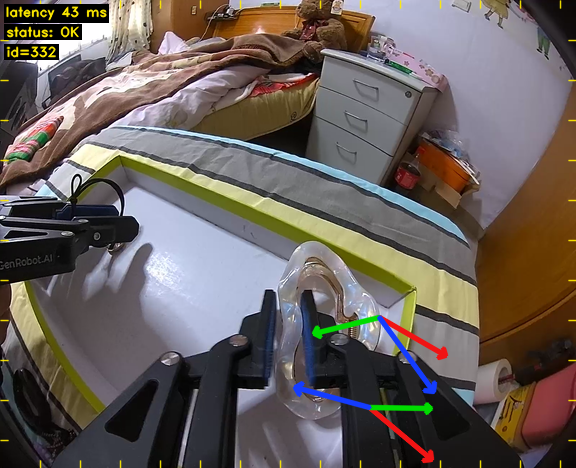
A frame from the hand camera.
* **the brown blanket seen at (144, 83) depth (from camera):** 23.3 inches
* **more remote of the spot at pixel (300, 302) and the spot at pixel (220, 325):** the spot at pixel (220, 325)
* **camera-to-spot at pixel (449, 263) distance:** 6.8 inches
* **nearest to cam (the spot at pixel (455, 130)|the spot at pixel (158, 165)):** the spot at pixel (158, 165)
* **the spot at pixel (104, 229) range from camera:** 4.2 inches
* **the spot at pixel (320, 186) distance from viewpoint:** 8.1 inches
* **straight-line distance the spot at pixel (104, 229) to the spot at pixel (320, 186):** 7.3 inches
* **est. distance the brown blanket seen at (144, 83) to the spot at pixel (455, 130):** 56.4 inches
